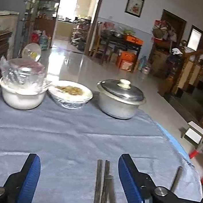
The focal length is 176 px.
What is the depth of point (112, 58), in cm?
449.8
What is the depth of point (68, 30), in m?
4.818
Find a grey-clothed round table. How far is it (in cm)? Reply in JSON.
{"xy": [50, 139], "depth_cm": 51.1}
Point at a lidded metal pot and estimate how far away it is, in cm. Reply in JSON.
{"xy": [121, 99], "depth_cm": 65.8}
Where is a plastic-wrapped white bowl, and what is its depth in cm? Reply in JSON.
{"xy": [22, 96], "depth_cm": 56.7}
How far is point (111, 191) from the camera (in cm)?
39.3
